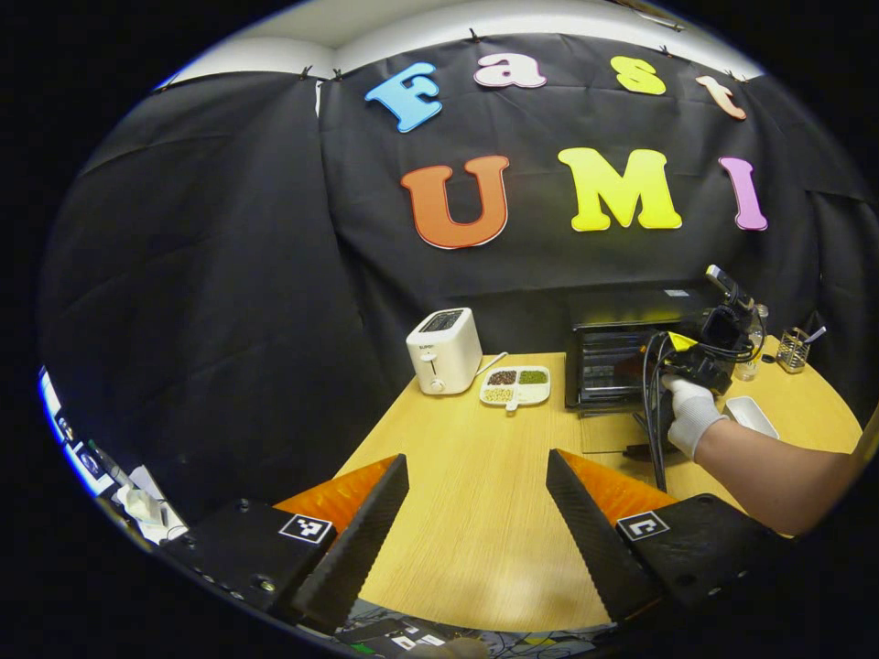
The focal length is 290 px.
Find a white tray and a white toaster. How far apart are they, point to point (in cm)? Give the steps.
White tray: pixel (529, 394), depth ≈ 57.4 cm
White toaster: pixel (443, 346), depth ≈ 58.7 cm
Difference across the image ≈ 20.6 cm
Depth difference = 58.7 − 57.4 = 1.3 cm
Distance = √(difference across the image² + depth difference²) = √(20.6² + 1.3²) = 20.6 cm
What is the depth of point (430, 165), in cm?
68.9
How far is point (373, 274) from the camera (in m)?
0.819
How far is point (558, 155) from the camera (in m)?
0.633
